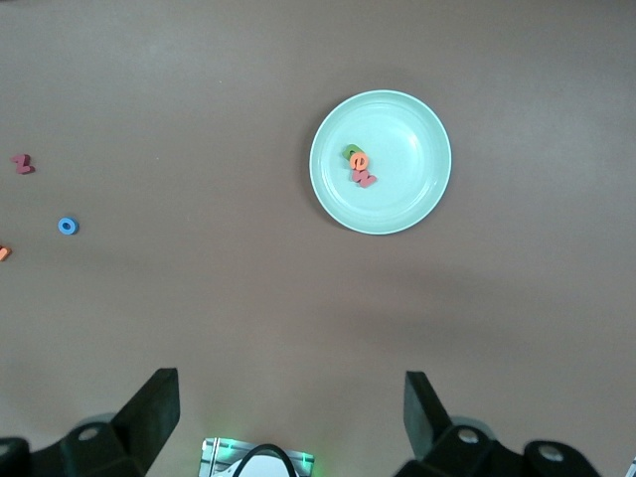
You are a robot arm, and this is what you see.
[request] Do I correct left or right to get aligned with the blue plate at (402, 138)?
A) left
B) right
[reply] B) right
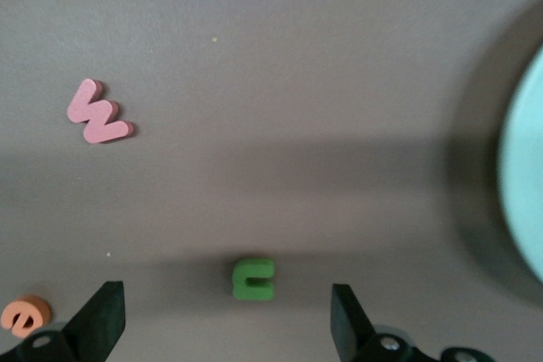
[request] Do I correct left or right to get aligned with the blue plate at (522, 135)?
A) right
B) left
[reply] A) right
